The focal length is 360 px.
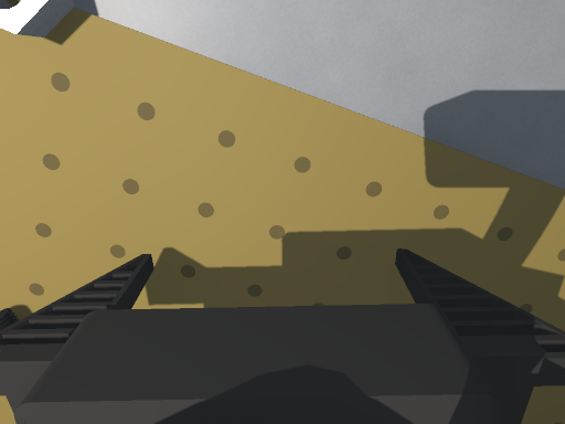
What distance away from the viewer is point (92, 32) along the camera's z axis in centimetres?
11.6

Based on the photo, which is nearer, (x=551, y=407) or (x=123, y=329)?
(x=123, y=329)

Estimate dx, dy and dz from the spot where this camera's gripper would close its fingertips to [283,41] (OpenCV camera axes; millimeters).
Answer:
(3, -74, -15)

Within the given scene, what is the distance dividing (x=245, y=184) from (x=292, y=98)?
0.036m

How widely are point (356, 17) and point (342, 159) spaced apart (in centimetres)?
4.7

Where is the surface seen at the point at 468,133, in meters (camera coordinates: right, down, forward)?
(0.068, -0.029, 0.132)

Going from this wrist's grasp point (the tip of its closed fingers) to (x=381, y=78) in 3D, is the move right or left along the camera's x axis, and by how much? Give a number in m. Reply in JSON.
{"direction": "right", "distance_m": 0.037}

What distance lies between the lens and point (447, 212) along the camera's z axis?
0.141 m

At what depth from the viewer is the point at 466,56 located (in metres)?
0.122

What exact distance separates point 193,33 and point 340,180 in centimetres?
7.1

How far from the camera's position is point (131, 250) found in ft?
0.477

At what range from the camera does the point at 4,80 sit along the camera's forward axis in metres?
0.121

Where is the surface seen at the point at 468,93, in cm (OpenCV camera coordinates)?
(6.5, -4.2, 12.6)

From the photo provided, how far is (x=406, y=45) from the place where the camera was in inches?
4.74

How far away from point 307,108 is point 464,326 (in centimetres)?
8.2

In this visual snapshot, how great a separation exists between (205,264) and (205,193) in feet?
0.101

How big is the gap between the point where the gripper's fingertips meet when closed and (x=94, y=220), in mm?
72

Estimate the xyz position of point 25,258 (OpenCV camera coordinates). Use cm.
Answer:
(-10.4, 1.9, 14.6)

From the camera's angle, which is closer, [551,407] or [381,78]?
[381,78]

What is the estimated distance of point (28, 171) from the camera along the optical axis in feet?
0.435

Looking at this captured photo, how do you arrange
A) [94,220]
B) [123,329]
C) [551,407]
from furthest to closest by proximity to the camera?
[551,407] > [94,220] > [123,329]

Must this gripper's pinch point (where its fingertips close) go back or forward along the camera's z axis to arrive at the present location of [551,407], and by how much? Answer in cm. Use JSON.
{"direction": "forward", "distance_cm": 4.7}

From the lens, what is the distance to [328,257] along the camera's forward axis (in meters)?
0.148

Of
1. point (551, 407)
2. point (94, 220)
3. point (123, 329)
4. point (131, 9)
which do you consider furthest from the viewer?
point (551, 407)

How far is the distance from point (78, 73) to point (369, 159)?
10.4cm

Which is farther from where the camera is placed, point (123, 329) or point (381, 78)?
point (381, 78)

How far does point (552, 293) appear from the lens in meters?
0.156
